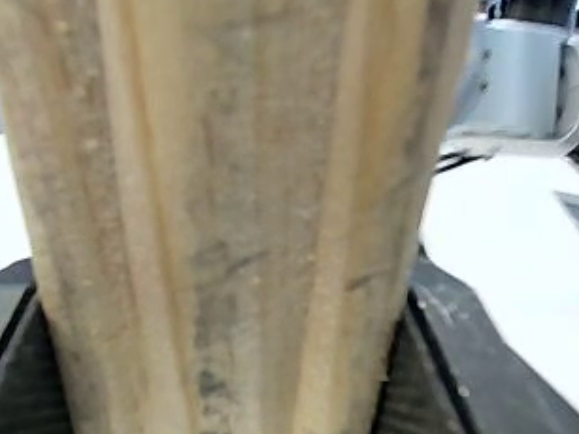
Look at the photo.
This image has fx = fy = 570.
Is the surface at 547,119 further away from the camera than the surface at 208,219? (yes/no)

yes

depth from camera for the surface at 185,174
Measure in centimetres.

approximately 5.6 centimeters

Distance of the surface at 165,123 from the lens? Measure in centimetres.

approximately 5.4 centimeters

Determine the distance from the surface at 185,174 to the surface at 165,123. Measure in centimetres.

approximately 0.5 centimeters

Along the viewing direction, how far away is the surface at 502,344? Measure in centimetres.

approximately 6.6 centimeters

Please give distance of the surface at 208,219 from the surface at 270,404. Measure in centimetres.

approximately 2.6 centimeters

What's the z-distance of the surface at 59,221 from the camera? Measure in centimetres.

approximately 5.9 centimeters

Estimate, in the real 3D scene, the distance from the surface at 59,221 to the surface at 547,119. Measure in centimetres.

approximately 29.2 centimeters

